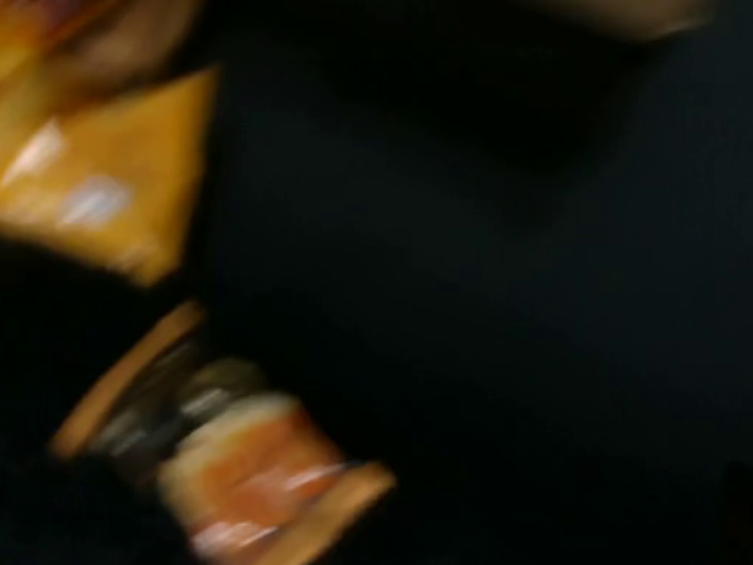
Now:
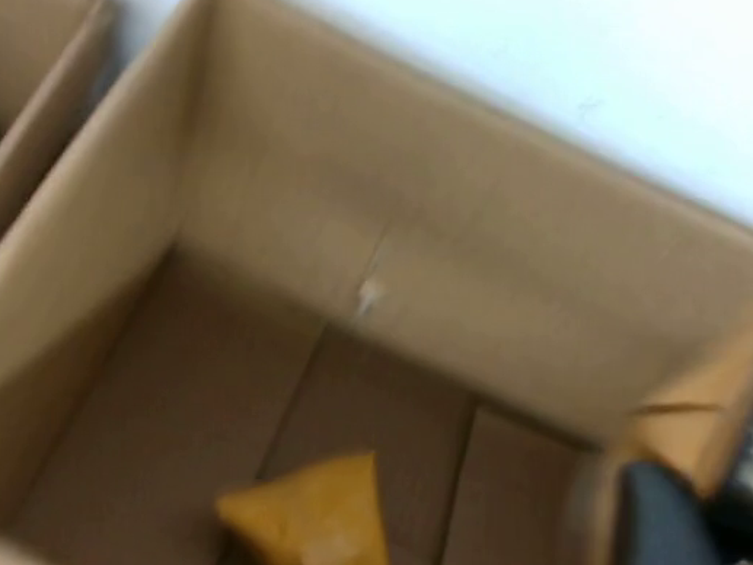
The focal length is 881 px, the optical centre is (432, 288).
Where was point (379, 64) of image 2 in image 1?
out of view
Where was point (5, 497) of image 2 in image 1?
out of view
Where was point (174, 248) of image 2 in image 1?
out of view
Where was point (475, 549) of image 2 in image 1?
out of view
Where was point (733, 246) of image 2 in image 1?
out of view
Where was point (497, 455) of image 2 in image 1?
out of view
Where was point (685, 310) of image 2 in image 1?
out of view
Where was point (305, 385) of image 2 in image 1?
out of view
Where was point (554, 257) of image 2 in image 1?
out of view
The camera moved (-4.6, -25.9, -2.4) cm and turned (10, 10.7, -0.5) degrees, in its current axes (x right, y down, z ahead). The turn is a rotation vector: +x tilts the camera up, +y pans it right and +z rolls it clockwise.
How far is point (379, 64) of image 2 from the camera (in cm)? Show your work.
Match in image 1: out of view, so can't triangulate
Estimated depth ≈ 29.8 cm
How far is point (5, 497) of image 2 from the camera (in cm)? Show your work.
Match in image 1: out of view, so can't triangulate
Estimated depth ≈ 32.4 cm
